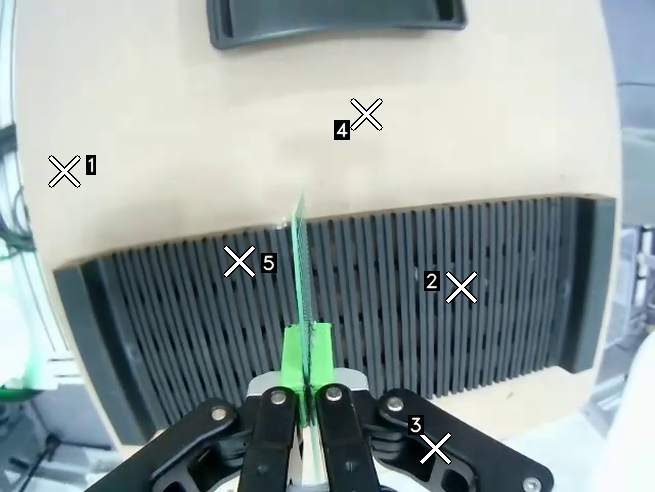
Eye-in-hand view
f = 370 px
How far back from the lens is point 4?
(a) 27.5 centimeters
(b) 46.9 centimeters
(a)
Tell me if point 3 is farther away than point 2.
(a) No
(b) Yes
(a)
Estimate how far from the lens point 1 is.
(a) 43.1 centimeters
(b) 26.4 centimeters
(b)
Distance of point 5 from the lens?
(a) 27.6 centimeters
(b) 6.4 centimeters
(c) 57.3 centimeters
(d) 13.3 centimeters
(a)
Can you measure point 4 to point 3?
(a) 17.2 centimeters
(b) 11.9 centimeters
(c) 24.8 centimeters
(c)
